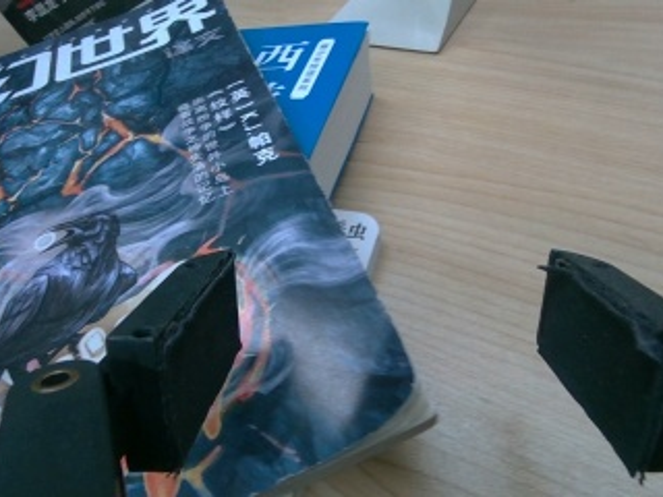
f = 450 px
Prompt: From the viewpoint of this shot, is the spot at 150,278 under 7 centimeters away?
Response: No.

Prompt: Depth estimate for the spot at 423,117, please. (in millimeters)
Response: About 226 millimeters.

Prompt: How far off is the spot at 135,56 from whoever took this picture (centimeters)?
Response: About 21 centimeters.

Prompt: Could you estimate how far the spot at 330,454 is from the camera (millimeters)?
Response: About 90 millimeters.

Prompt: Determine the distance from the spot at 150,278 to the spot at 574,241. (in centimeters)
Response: About 15 centimeters.

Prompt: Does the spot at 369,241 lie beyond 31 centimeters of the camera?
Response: No.

